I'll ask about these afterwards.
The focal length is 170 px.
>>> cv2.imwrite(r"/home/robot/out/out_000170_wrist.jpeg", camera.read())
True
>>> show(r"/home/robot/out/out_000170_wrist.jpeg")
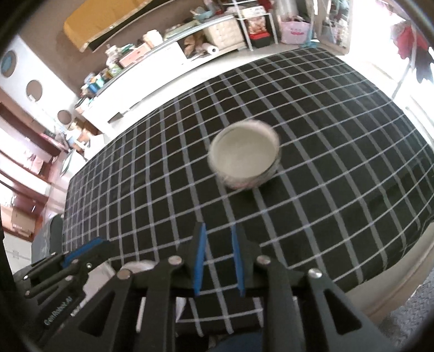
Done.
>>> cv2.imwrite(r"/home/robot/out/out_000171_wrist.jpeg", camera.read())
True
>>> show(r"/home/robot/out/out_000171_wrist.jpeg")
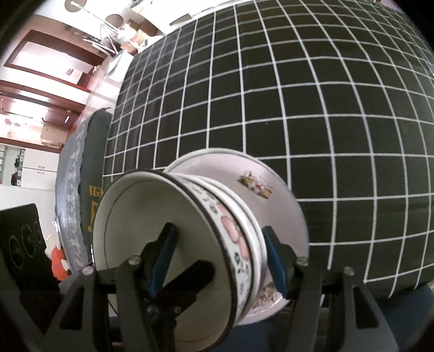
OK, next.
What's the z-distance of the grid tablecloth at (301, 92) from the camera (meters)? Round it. 0.17m
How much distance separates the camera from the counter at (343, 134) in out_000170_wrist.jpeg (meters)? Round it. 0.24m
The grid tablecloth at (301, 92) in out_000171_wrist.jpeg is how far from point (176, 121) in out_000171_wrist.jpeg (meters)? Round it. 0.18m
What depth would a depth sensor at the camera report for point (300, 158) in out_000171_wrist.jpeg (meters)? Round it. 0.16m
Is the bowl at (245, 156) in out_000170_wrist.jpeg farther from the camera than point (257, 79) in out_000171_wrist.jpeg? yep
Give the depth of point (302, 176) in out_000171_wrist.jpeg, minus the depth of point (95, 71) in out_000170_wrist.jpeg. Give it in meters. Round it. -1.00m
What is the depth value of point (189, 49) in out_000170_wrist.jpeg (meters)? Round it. 1.26m
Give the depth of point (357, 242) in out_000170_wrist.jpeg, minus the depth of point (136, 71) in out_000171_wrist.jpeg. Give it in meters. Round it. -0.20m
